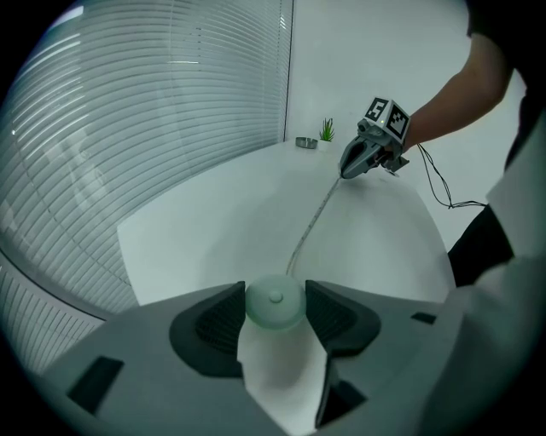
Checking: how far is the spot at pixel (273, 156) from my camera right now?
Answer:
0.409 metres
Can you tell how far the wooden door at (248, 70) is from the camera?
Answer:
no wooden door visible
Please compute the straight-line distance between the tape at (312, 223) and the spot at pixel (301, 172).
Answer:
0.182 metres
